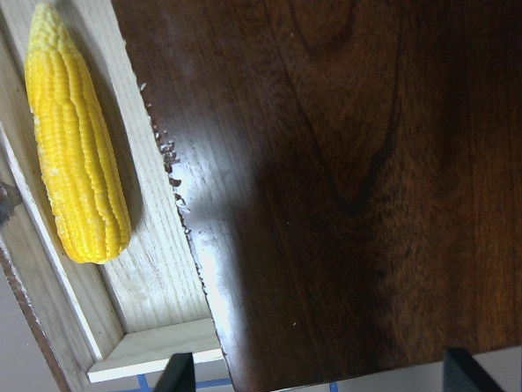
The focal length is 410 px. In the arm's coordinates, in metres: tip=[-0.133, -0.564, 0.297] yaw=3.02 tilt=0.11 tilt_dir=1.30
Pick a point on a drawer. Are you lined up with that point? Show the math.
Drawer: pixel (110, 321)
Spot straight below the gripper: (307, 272)
Error right in the image ≈ -0.189 m
Error up in the image ≈ -0.096 m
Image right, in the arm's axes = (cos(yaw), sin(yaw)) = (cos(3.02), sin(3.02)) = (-0.993, 0.121)
Image up, in the arm's axes = (-sin(yaw), cos(yaw)) = (-0.121, -0.993)
Move = error right × image right + error up × image up = -0.189 × (-0.993, 0.121) + (-0.096) × (-0.121, -0.993) = (0.199, 0.072) m
Goal = tip + move = (-0.133, -0.564) + (0.199, 0.072) = (0.066, -0.492) m
Length of the move = √(0.199² + 0.072²) = 0.212 m
Lined up (within 0.02 m)? 0.212 ≥ 0.02, so no
